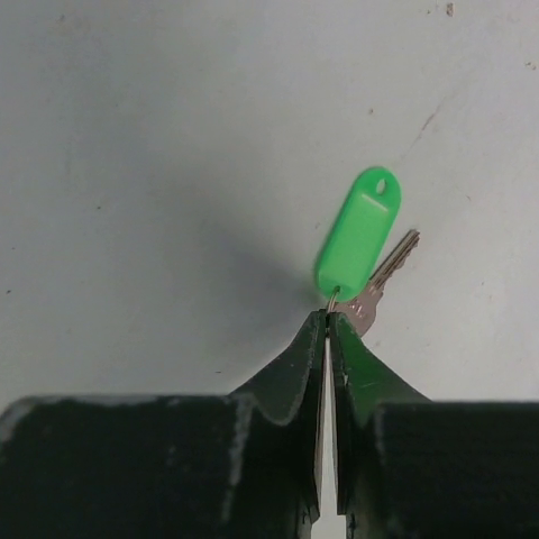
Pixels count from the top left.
The longest measurement of the green tag near [359, 235] is around 47 mm.
The distance separating the silver key near [359, 309] and the green tag near [359, 235] is roughly 32 mm.
